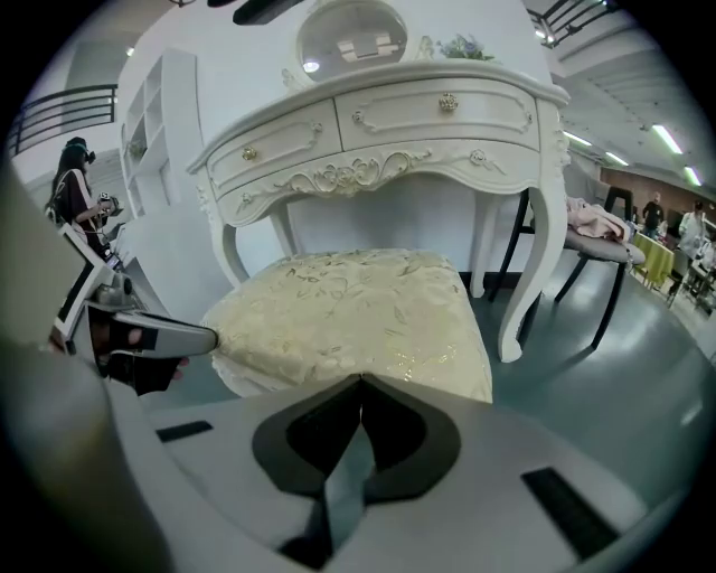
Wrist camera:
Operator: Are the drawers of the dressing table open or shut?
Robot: Both of the drawers at the front are shut.
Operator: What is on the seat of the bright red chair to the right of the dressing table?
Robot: The chair isn't red; it's dark with a greyish seat, and pinkish fabric is on it.
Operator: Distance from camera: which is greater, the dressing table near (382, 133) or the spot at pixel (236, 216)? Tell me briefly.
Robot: It would be the spot at pixel (236, 216).
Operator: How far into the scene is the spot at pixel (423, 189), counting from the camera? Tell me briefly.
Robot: Its depth is about 24.6 inches.
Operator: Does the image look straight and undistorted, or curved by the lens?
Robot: It looks curved by a wide fisheye lens, with dark rounded corners.
